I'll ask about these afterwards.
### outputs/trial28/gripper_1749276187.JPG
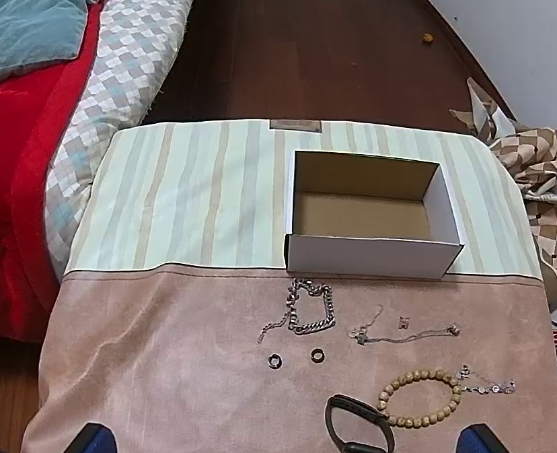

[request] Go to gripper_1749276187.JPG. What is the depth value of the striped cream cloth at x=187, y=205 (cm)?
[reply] 49.3 centimeters
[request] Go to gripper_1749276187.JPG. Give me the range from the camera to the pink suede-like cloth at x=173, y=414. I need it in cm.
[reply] 34.7 centimeters
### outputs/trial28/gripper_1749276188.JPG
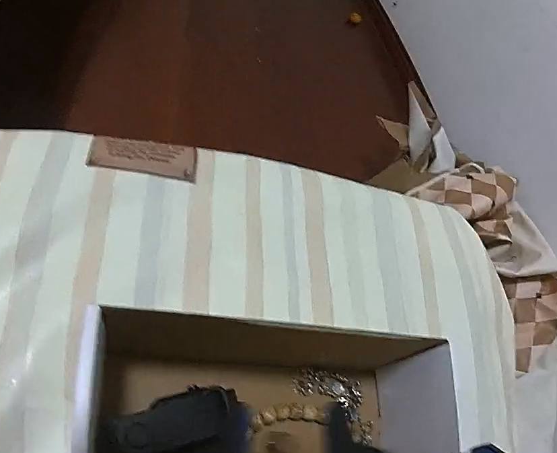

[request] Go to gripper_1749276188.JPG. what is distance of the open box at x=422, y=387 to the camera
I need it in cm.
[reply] 20.6 centimeters
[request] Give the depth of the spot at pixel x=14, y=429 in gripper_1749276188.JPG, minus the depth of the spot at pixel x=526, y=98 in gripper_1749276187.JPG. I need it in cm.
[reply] -101.6 centimeters
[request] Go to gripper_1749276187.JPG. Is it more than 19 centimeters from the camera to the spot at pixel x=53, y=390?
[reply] yes
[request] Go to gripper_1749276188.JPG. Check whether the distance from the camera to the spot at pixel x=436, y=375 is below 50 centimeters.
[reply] yes
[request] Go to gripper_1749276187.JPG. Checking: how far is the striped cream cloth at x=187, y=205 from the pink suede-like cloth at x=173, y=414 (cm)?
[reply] 24.7 centimeters
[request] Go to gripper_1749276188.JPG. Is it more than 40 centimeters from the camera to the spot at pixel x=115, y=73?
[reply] yes
